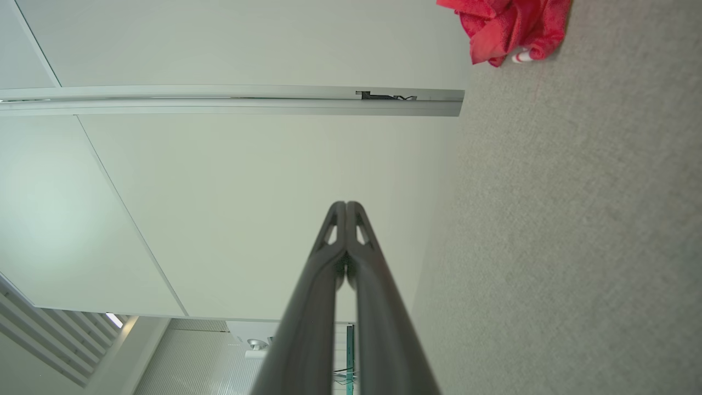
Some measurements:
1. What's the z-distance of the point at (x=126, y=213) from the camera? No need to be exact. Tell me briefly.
About 34 in from the camera.
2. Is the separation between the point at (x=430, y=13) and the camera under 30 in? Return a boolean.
True
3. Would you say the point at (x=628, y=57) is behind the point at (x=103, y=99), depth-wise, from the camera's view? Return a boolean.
False
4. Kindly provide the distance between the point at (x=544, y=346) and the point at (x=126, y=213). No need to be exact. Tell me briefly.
Looks like 43 in.
